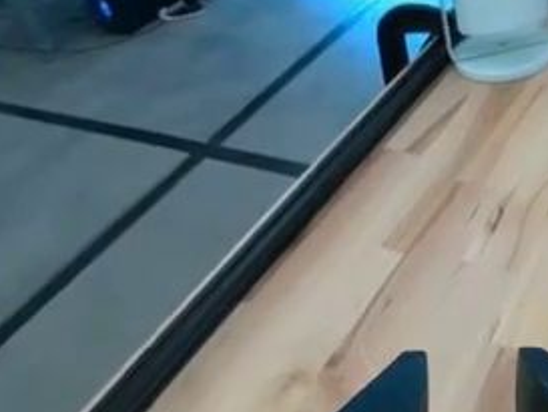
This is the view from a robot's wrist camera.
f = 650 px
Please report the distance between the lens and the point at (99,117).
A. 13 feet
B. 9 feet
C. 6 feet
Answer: B
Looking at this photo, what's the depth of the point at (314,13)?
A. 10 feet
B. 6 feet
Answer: A
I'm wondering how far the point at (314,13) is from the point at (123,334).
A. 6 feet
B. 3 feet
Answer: A
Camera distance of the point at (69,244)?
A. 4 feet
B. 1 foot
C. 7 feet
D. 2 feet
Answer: C
